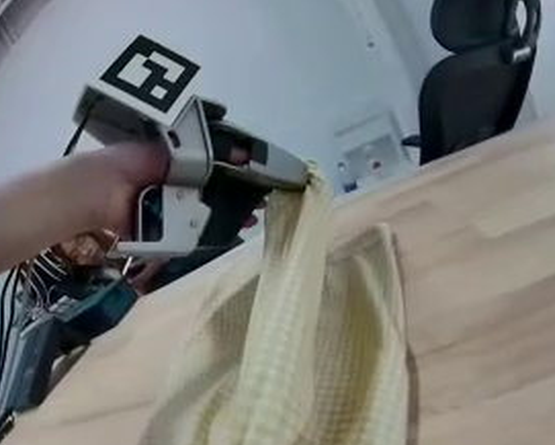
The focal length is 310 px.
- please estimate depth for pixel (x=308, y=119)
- around 1907 millimetres
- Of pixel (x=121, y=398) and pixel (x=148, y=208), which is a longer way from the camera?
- pixel (x=121, y=398)
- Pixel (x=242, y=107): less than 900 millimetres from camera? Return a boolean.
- false
